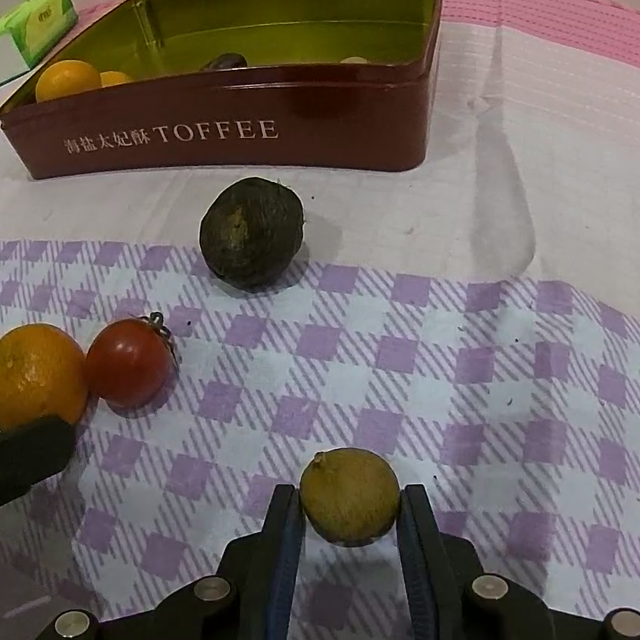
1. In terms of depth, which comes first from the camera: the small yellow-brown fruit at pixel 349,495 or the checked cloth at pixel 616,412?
The small yellow-brown fruit is closer.
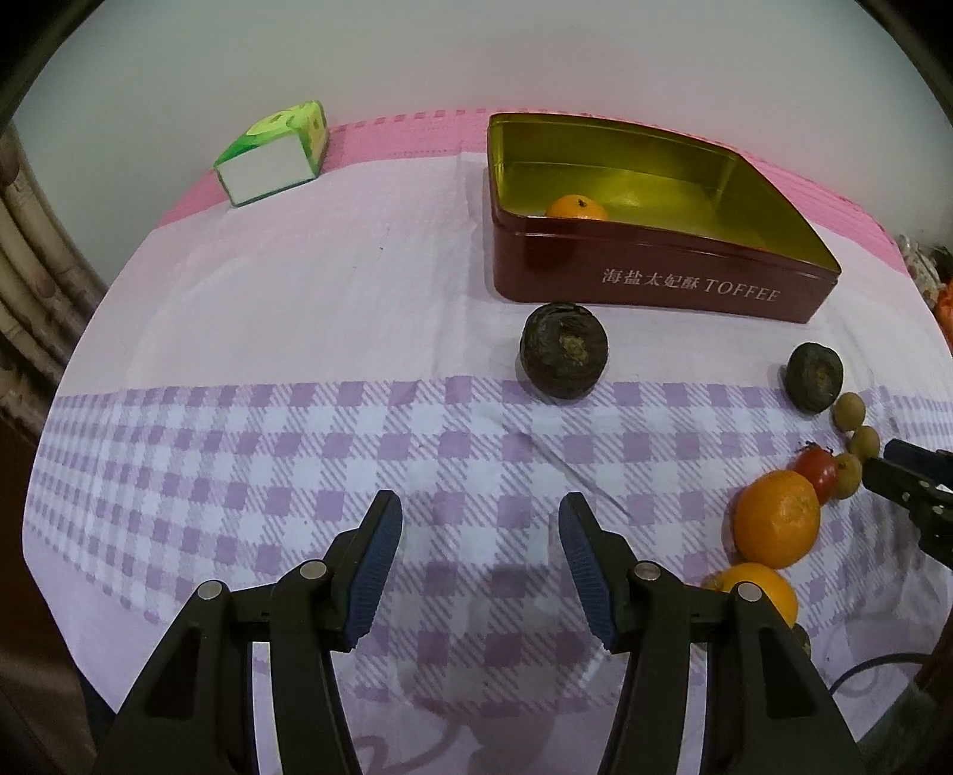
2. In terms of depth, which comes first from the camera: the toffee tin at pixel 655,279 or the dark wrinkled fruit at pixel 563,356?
The dark wrinkled fruit is closer.
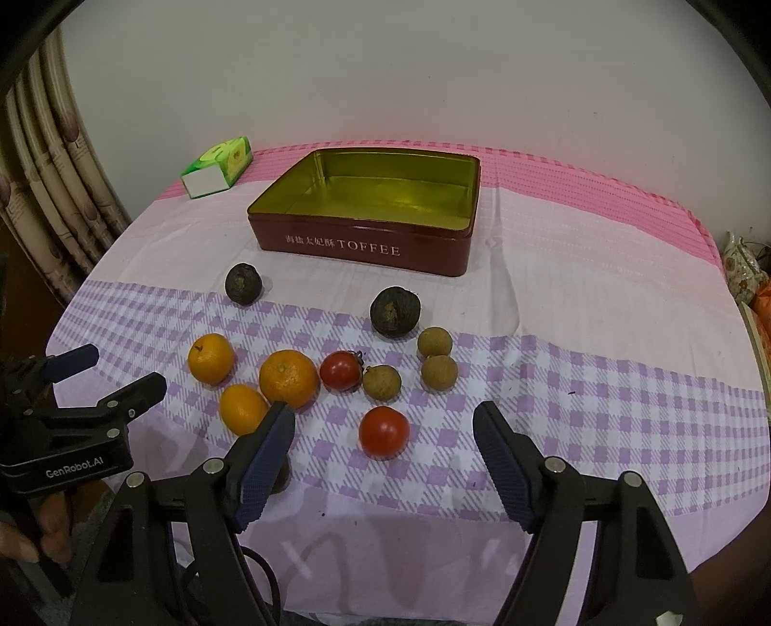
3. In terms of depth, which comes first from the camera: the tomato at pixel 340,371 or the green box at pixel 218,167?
The tomato is closer.
